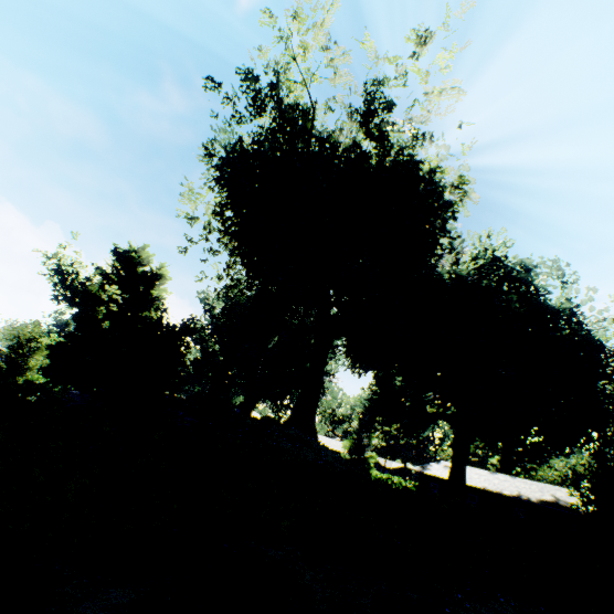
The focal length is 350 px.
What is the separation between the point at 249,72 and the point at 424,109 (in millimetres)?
8774

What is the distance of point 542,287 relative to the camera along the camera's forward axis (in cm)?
2710

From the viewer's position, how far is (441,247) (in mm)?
25337

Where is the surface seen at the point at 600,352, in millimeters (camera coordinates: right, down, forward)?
(23303, 3695, 28486)

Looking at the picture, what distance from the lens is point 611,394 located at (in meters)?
27.7

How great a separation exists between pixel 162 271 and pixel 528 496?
52.8 m

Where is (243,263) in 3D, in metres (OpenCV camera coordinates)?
(-6.83, -4.62, 38.02)

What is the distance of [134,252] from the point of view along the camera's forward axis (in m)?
52.2

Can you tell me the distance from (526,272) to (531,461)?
2037 centimetres

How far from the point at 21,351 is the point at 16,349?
1021 mm

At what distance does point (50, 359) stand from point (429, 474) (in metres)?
50.1

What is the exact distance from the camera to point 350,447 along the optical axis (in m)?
77.6

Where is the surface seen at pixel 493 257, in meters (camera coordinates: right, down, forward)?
(14.54, -3.79, 28.22)

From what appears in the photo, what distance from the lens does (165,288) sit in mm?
54764

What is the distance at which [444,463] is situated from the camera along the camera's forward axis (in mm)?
47399

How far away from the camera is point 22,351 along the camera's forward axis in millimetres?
21417

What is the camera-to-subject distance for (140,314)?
49032 millimetres

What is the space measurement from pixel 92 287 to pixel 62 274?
6.30 metres
